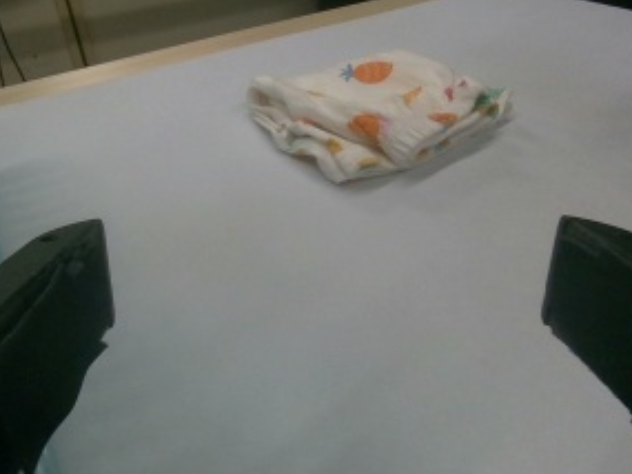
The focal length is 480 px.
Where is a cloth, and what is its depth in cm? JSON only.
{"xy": [371, 114], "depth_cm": 28.8}
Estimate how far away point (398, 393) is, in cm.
17.9
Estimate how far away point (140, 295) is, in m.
0.221
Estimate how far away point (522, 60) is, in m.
0.425
